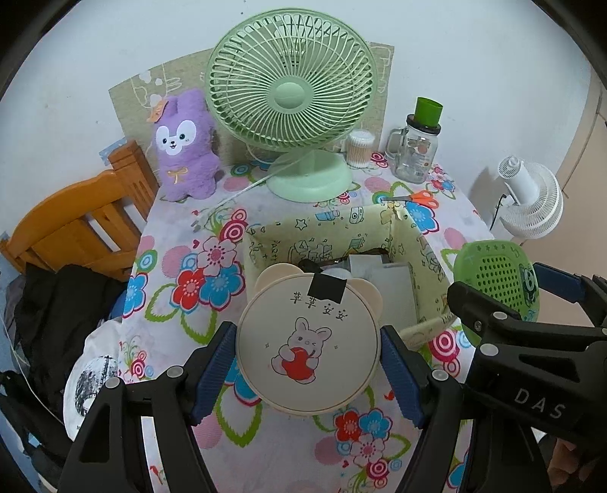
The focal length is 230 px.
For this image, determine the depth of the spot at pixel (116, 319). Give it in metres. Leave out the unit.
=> 0.466
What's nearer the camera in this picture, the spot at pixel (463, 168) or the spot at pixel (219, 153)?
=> spot at pixel (219, 153)
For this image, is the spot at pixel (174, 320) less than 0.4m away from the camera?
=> yes
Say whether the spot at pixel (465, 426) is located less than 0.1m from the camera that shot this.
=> no
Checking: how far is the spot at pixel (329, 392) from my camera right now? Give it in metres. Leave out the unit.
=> 0.100
